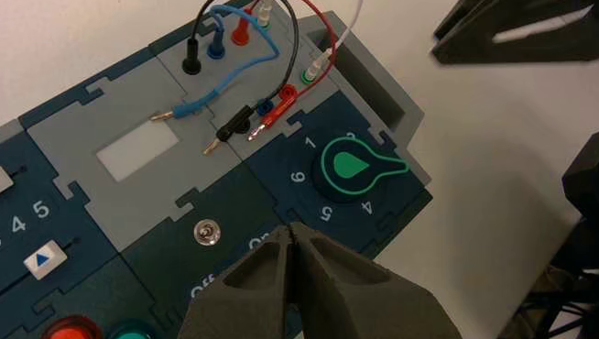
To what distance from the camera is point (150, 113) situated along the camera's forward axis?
26.2 cm

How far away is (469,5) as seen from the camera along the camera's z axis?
8.51 inches

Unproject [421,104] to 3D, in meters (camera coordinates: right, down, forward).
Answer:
(0.131, -0.070, 0.442)

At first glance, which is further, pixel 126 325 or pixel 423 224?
pixel 423 224

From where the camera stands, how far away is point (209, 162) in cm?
26.4

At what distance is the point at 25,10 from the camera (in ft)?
1.123

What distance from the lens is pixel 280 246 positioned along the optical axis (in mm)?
115

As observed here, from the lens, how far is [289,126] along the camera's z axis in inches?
11.43

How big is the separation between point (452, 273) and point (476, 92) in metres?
0.211

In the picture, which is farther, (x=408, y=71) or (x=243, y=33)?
(x=408, y=71)

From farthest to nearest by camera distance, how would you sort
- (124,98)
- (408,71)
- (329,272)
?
(408,71) → (124,98) → (329,272)

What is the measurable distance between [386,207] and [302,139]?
0.255ft

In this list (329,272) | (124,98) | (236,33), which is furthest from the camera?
(236,33)

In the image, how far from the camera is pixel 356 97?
12.41 inches

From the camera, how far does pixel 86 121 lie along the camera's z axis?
24.8 centimetres

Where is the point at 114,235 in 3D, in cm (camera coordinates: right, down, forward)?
(-11.3, 4.0, 23.2)

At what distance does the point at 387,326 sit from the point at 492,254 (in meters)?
0.382

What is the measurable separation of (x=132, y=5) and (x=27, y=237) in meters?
0.256

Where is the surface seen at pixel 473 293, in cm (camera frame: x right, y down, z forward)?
(16.4, 11.8, 39.0)

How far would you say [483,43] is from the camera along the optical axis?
205 millimetres

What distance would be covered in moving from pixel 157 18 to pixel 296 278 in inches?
13.33

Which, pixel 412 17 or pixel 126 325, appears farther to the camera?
pixel 412 17

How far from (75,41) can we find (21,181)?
0.587ft
